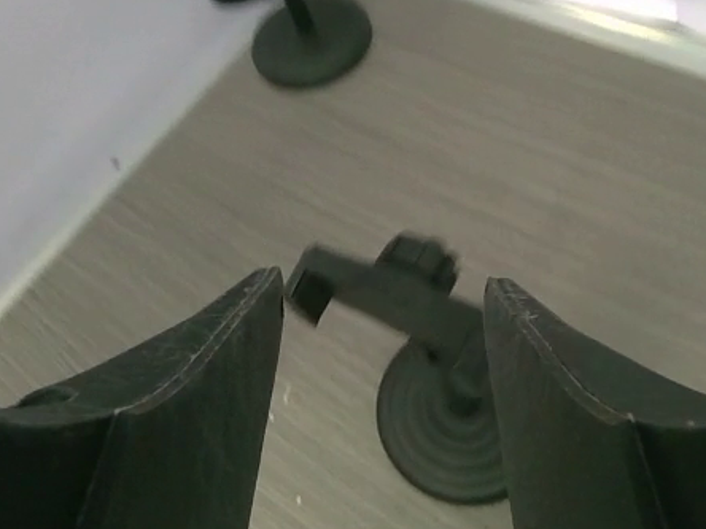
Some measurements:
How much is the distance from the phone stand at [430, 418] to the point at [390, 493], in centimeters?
5.1 cm
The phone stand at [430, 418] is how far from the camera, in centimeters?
37.7 cm
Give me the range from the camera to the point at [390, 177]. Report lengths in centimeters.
48.1 cm
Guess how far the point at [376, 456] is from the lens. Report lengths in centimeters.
39.4 cm
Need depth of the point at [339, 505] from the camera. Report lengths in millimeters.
387 mm
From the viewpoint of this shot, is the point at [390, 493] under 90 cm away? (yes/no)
yes
